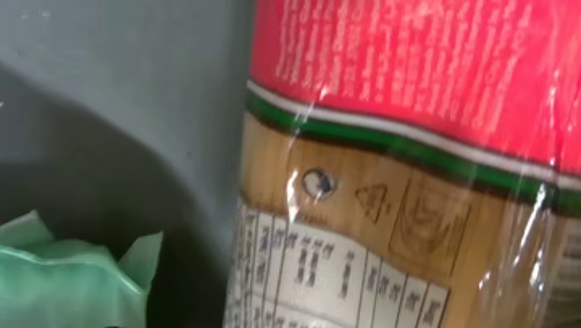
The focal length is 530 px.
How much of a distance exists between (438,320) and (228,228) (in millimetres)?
58

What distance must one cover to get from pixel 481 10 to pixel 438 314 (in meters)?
0.044

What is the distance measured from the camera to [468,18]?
0.067 metres

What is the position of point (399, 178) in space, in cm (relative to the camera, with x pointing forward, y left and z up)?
(7.7, -1.6, -0.2)

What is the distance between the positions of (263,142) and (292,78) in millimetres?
13

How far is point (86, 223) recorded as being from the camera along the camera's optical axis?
0.130 meters

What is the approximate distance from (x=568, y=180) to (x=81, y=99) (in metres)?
0.099

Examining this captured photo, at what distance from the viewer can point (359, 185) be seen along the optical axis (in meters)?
0.081

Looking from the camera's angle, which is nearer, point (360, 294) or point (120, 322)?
point (360, 294)

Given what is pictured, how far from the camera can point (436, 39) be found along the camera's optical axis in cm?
7.0

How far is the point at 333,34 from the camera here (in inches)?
3.00

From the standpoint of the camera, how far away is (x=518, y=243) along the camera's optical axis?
2.77 inches

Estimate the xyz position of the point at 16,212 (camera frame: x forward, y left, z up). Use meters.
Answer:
(0.133, 0.062, -0.011)

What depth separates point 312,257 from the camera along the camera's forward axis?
89 millimetres

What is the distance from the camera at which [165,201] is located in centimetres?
12.3

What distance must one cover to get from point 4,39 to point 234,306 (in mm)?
73

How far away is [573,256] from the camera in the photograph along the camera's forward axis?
0.233 feet

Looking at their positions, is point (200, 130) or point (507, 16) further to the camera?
point (200, 130)

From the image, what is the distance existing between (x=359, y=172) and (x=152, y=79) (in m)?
0.055

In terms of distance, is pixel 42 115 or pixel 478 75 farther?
pixel 42 115

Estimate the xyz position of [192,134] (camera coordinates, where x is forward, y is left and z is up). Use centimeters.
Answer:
(11.7, 2.0, 0.6)
